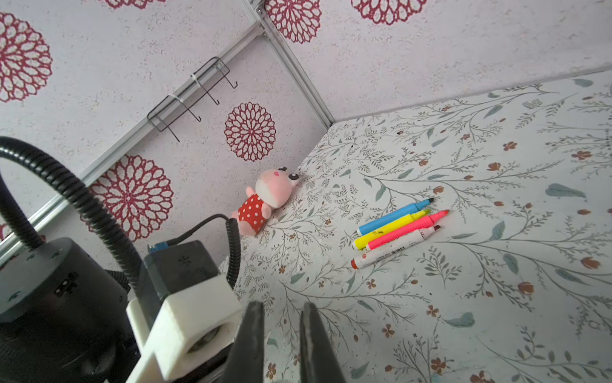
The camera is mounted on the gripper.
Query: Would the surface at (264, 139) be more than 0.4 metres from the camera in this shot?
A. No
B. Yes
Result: B
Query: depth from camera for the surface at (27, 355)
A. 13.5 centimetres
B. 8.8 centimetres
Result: A
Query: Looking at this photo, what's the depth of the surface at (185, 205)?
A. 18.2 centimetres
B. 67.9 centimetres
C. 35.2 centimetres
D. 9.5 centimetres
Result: B
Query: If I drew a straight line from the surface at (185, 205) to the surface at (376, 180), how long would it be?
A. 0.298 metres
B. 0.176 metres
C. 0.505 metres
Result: C
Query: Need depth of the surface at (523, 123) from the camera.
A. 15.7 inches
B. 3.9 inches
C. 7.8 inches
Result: A
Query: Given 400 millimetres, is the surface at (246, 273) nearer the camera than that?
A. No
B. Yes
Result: A
